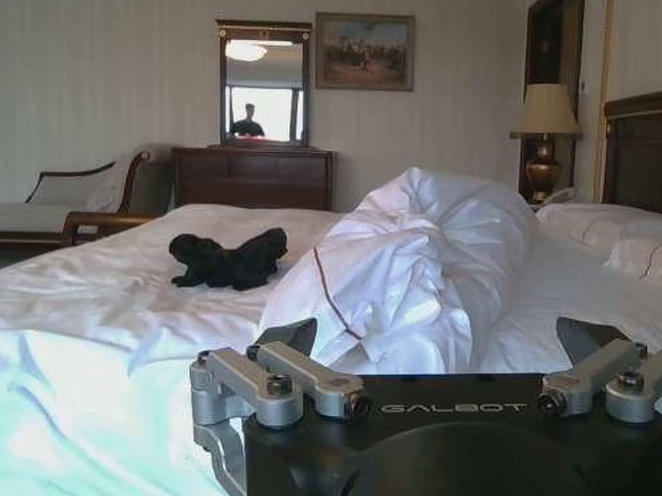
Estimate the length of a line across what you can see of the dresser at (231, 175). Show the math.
Real size ≈ 113.4 cm
Opposite edges: (175, 173), (332, 179)
Size in pixels = √((332 − 175)² + (179 − 173)²) = 157 px
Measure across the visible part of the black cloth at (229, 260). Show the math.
Real size ≈ 21.7 cm
Opposite edges: (182, 263), (280, 257)
Size in pixels = √((280 − 182)² + (263 − 257)²) = 98 px
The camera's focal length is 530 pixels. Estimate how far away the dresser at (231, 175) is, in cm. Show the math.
Distance = focal length × real size ÷ size in pixels = 530 × 113.4 ÷ 157 = 382.8 cm
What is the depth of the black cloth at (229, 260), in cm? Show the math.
Distance = focal length × real size ÷ size in pixels = 530 × 21.7 ÷ 98 = 117.4 cm
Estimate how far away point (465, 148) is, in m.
4.458
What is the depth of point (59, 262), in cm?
126.8
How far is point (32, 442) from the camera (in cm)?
75.0
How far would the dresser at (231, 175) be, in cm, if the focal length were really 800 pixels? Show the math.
Distance = focal length × real size ÷ size in pixels = 800 × 113.4 ÷ 157 = 577.8 cm
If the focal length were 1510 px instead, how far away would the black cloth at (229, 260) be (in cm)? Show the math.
Distance = focal length × real size ÷ size in pixels = 1510 × 21.7 ÷ 98 = 334.4 cm
